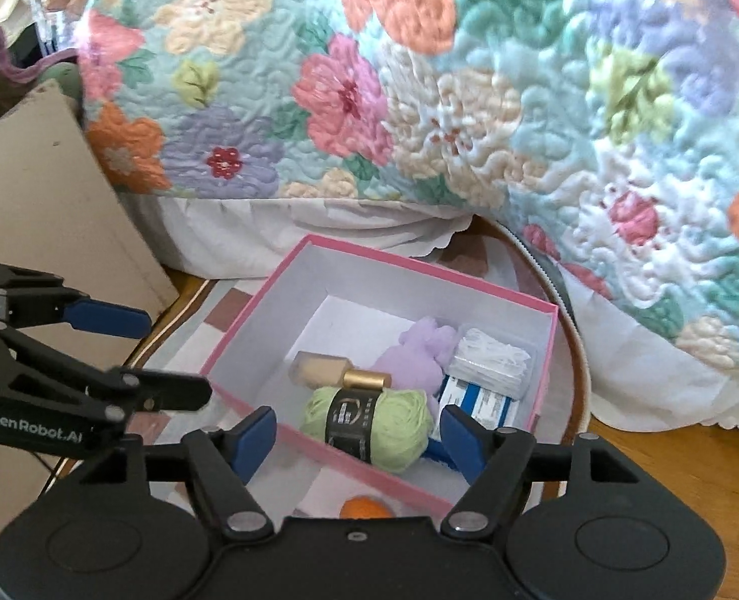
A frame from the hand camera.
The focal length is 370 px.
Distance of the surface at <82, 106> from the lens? Around 0.360 meters.
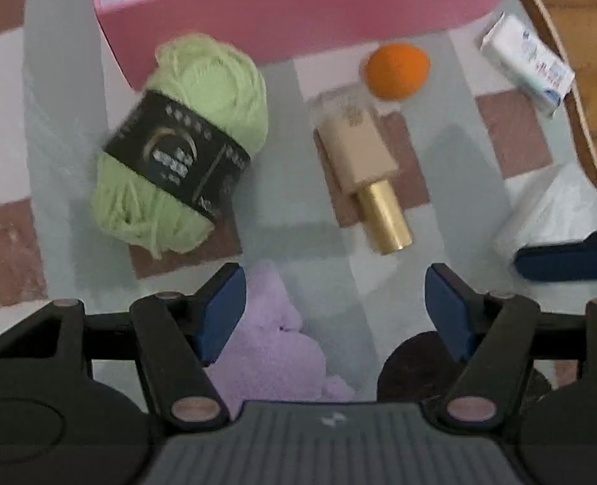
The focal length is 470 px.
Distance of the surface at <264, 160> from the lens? Around 0.300 meters.
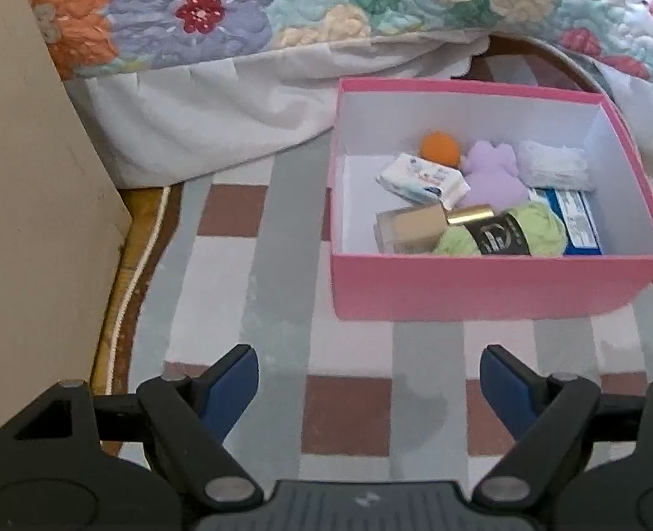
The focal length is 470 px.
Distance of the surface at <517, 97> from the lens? Around 0.416 meters.
